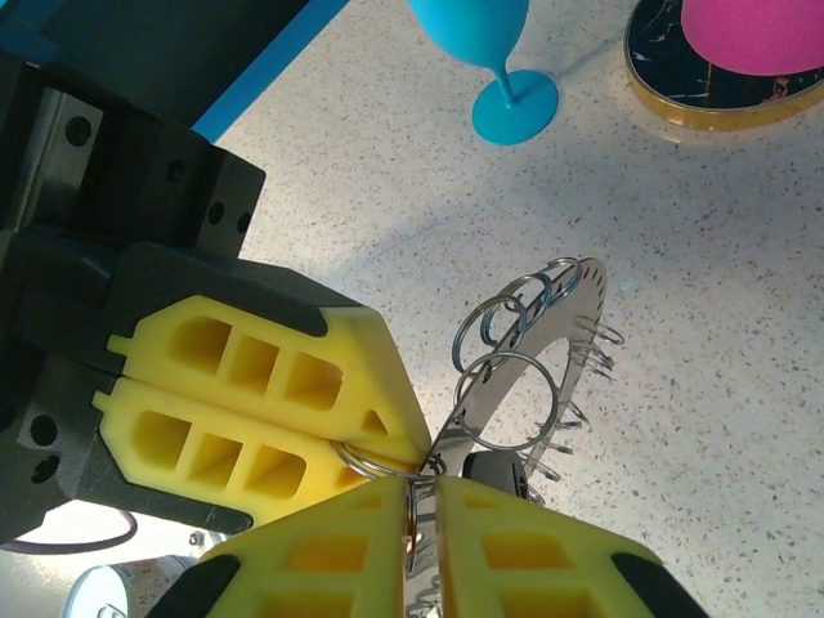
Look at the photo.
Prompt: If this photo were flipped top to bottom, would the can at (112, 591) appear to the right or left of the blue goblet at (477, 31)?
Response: Left.

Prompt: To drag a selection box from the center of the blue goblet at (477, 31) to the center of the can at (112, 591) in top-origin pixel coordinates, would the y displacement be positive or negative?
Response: Positive.

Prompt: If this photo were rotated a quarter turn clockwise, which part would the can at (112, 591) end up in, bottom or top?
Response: Top.

